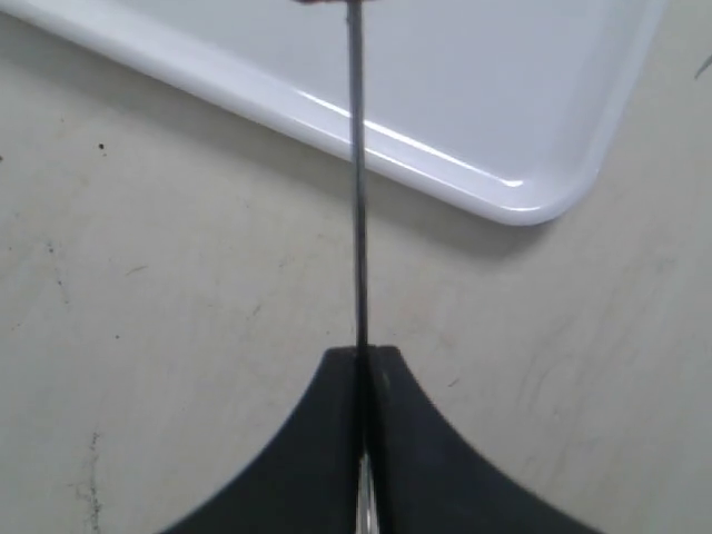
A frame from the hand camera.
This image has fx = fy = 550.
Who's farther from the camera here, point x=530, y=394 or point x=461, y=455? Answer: point x=530, y=394
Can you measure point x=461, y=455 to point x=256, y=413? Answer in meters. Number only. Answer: 0.149
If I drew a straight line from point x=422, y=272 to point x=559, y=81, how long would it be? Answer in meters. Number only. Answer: 0.093
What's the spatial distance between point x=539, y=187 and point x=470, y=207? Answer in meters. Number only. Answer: 0.030
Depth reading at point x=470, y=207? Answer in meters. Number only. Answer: 0.211
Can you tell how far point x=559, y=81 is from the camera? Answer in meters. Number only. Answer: 0.218
